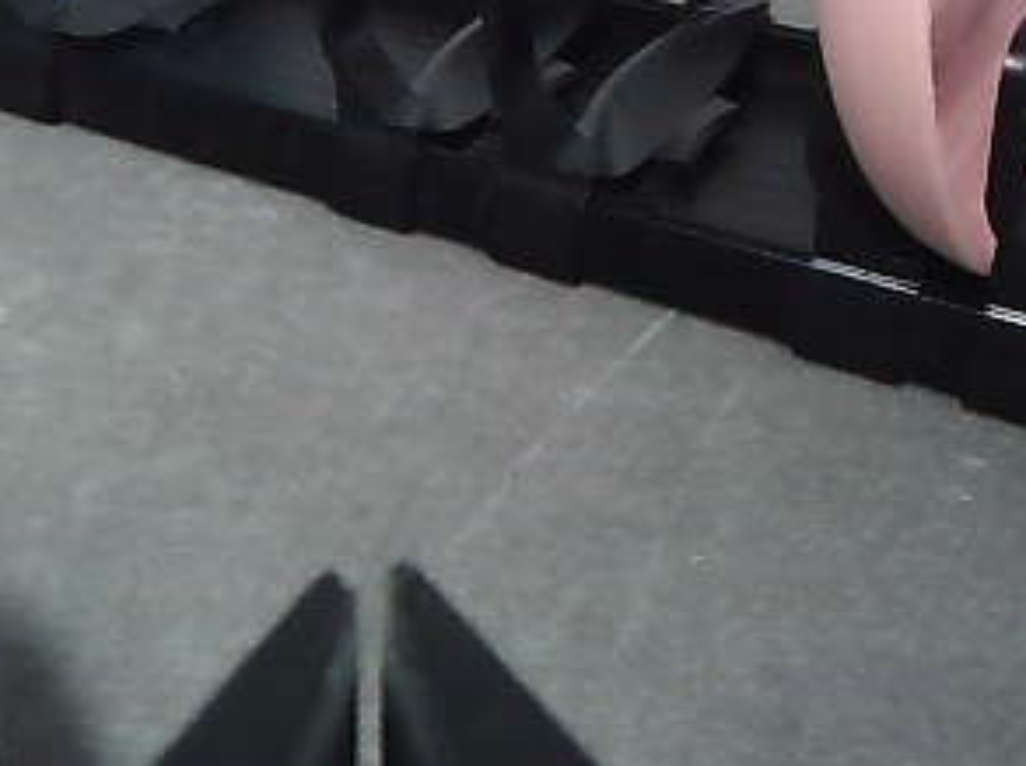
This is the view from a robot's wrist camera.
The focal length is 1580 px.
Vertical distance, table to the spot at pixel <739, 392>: 0.0 cm
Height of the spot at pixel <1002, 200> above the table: 4.4 cm
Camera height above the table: 21.3 cm
